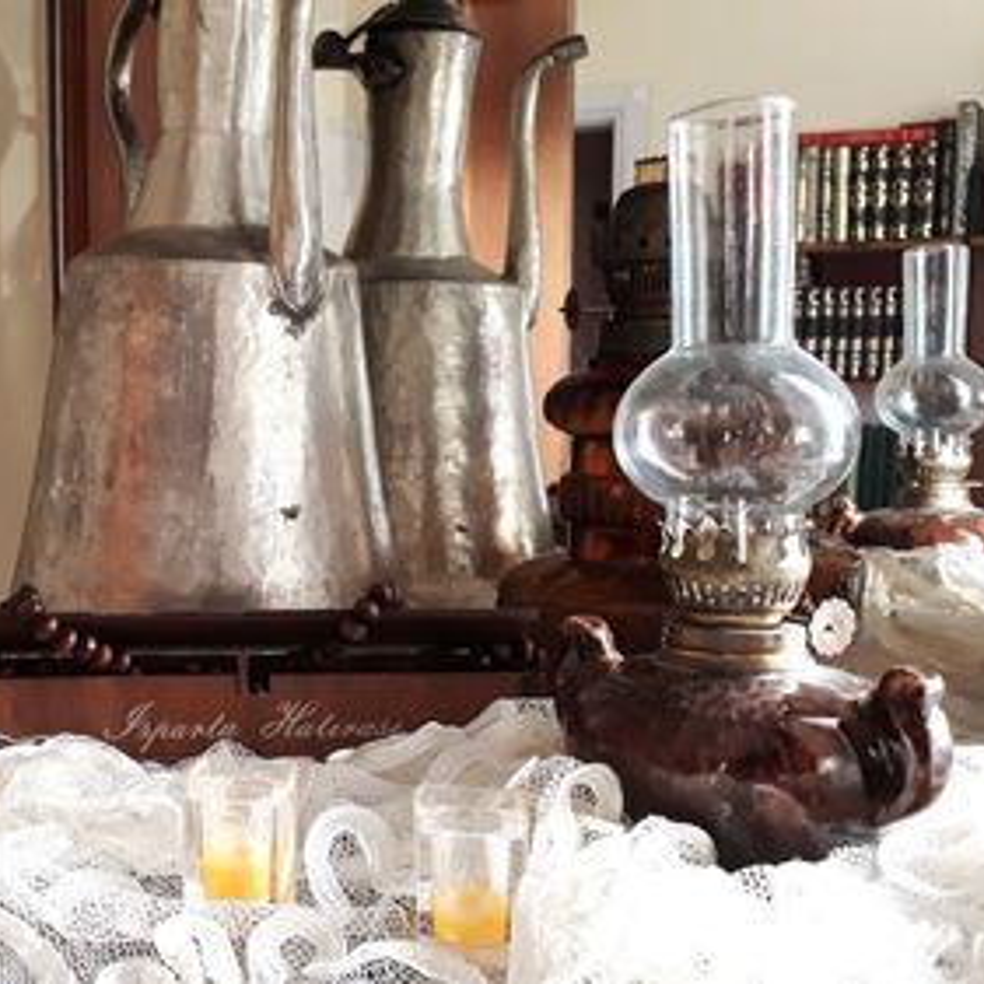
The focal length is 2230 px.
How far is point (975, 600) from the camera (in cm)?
112.7
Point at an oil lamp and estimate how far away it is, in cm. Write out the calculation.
Pixel: (740, 541)
Edges: (712, 106), (761, 856)
Size in pixels = sqrt((761 - 712)^2 + (856 - 106)^2) = 752 px
Real size ≈ 29.2 cm
Depth = focal length * real size / size in pixels = 2230 * 29.2 / 752 = 86.6 cm
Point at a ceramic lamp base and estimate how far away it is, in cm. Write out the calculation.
Pixel: (754, 744)
Edges: (558, 709), (943, 779)
Size in pixels = sqrt((943 - 558)^2 + (779 - 709)^2) = 391 px
Real size ≈ 14.5 cm
Depth = focal length * real size / size in pixels = 2230 * 14.5 / 391 = 82.7 cm
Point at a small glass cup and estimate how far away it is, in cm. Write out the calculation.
Pixel: (467, 866)
Edges: (460, 786), (470, 957)
Size in pixels = sqrt((470 - 460)^2 + (957 - 786)^2) = 171 px
Real size ≈ 6.3 cm
Depth = focal length * real size / size in pixels = 2230 * 6.3 / 171 = 82.2 cm
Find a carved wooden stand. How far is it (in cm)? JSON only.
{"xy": [236, 674], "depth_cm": 103.9}
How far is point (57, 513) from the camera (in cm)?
113.9
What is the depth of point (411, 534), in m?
1.244
